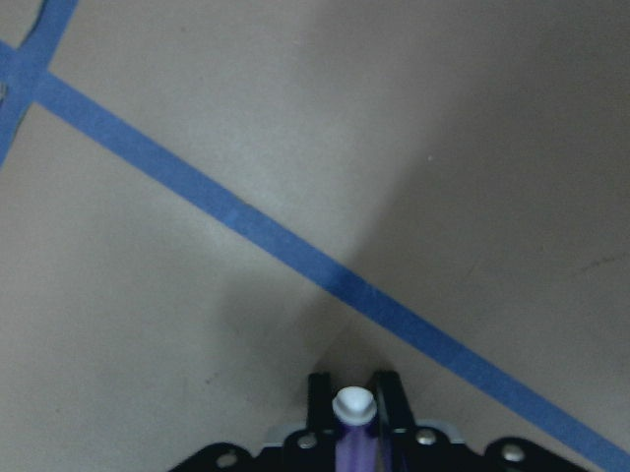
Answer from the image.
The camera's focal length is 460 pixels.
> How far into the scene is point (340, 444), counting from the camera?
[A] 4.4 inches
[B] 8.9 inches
[A]
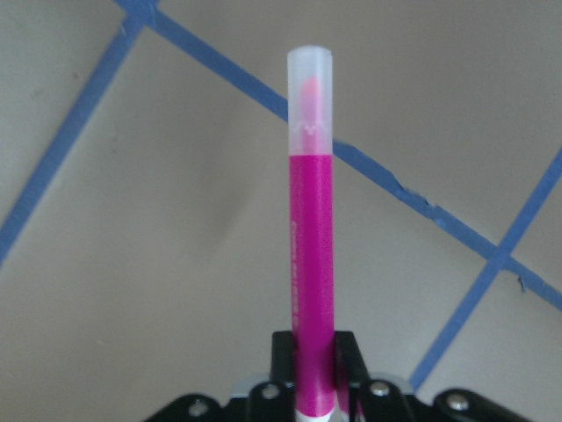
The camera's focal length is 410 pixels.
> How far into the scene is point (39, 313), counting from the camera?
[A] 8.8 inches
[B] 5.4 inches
[A]
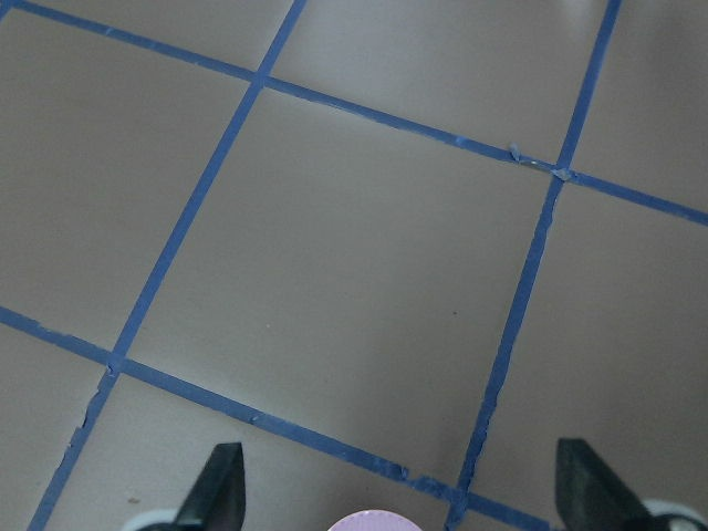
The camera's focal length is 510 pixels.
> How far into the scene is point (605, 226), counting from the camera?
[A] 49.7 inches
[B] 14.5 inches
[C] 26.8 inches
[B]
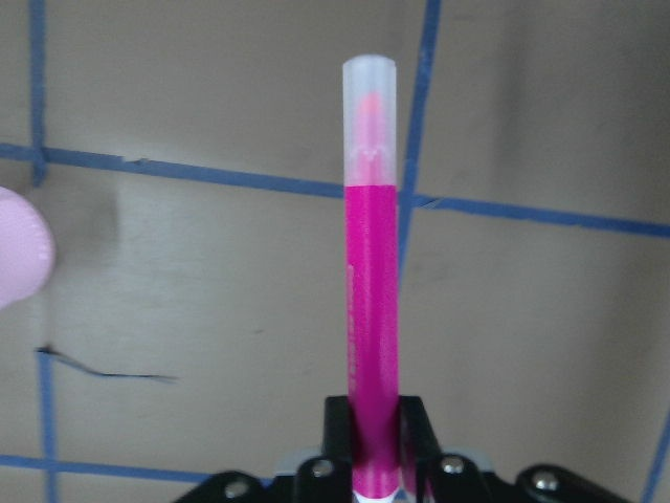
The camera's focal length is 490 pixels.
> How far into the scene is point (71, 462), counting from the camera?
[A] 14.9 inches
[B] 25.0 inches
[A]
